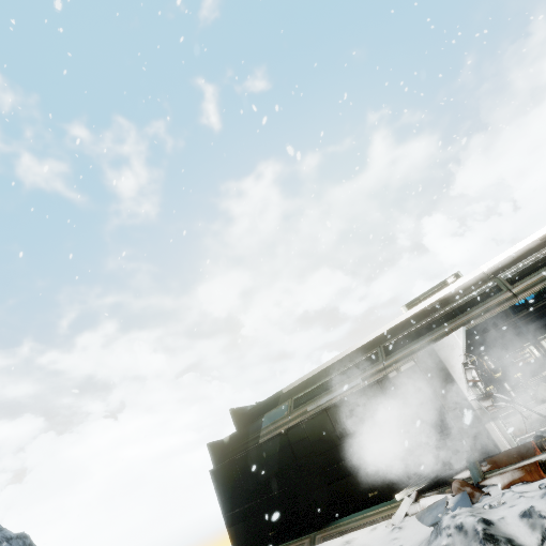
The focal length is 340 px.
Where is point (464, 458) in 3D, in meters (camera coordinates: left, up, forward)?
(-4.46, -4.38, 7.69)

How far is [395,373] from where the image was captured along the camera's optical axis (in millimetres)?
9006

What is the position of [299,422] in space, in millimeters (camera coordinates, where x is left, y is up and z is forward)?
(-790, -4576, 10014)

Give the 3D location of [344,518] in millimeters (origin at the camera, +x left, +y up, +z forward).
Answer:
(-1873, -6519, 8528)

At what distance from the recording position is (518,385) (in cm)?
1386

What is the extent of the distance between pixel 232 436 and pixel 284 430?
3258 millimetres

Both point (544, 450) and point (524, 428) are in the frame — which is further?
point (524, 428)

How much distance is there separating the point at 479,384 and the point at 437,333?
5.10 feet

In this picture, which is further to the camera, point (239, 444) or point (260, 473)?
point (239, 444)

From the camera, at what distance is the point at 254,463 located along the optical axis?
34.7 feet

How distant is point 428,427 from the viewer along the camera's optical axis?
8271 millimetres

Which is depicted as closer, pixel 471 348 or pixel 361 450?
pixel 361 450

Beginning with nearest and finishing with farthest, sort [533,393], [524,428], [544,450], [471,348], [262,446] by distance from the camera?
[544,450]
[262,446]
[524,428]
[533,393]
[471,348]

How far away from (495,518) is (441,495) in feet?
9.17

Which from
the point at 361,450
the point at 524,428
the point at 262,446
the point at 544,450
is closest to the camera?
the point at 544,450

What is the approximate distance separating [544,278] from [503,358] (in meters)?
8.34

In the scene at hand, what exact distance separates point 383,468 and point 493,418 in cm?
289

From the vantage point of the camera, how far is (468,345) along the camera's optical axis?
14.2m

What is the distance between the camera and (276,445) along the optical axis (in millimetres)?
10259

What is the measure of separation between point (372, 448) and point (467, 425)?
245cm

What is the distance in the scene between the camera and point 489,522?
4.21 m

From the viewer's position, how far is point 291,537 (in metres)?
9.20

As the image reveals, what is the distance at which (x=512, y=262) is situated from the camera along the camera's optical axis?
32.9 feet
